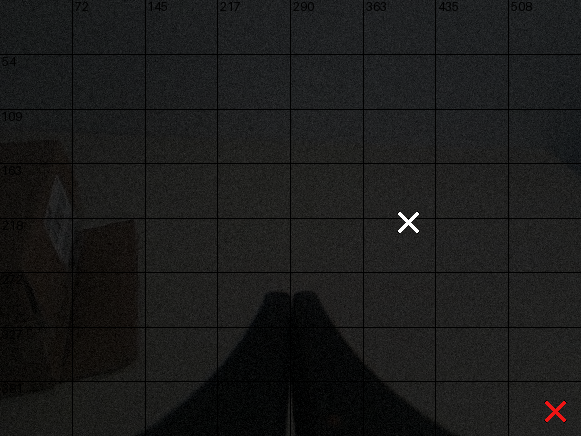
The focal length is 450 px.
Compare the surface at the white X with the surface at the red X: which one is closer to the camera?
The surface at the red X.
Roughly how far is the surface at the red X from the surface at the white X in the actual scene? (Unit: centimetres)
23.7 cm.
